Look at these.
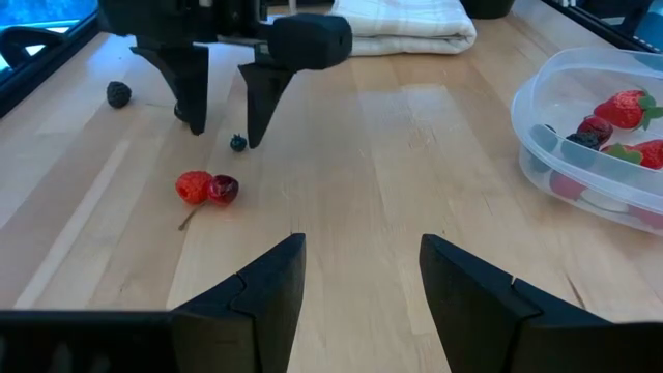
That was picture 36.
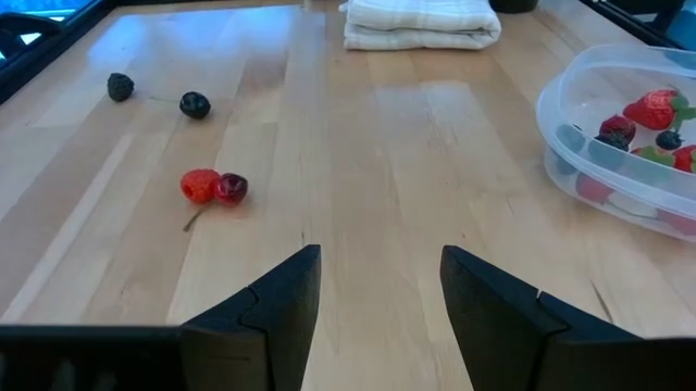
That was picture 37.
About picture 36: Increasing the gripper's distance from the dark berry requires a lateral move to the right.
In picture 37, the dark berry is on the right.
